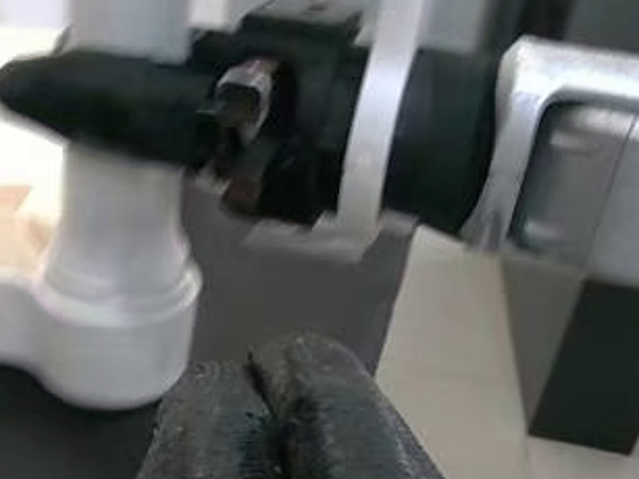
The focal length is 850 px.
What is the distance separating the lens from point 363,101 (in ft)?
0.777

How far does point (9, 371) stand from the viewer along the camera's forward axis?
0.325 meters

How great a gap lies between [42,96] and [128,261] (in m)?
0.064

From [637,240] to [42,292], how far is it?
190mm

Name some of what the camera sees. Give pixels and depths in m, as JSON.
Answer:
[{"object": "corner socket", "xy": [119, 296], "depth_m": 0.287}]

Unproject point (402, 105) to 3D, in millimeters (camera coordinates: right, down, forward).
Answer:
(22, -36, 237)

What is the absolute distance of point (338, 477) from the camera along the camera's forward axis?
0.068m

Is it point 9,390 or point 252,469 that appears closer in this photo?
point 252,469

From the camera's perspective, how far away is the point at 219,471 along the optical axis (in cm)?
6.7

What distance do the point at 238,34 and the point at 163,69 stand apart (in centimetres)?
2.6

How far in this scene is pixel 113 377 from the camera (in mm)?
298

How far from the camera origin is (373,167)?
0.787 ft

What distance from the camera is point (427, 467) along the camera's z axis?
7.3cm

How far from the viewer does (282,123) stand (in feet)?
0.798

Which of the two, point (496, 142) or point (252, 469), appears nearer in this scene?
point (252, 469)

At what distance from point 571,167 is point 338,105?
64mm

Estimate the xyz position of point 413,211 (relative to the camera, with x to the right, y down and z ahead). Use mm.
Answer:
(26, -8, 251)
